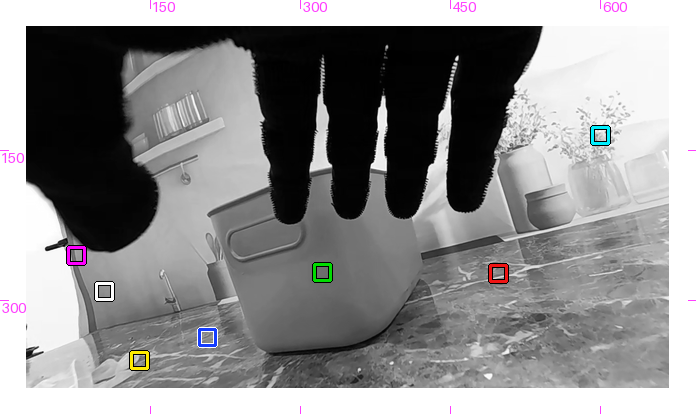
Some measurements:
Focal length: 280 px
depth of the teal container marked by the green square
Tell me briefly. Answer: Roughly 22.0 cm from the viewpoint.
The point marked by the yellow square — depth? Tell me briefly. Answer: About 36.0 cm.
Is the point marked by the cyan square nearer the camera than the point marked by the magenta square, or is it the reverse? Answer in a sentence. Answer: I'd say the point marked by the cyan square.
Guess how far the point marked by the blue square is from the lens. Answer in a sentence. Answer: It's about 38.0 cm away.
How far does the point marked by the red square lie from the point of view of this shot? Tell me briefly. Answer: 31.1 cm, roughly.
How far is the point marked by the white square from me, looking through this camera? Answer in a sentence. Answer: I'd estimate 82.6 cm.
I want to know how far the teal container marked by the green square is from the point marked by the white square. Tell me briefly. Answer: roughly 98.1 cm
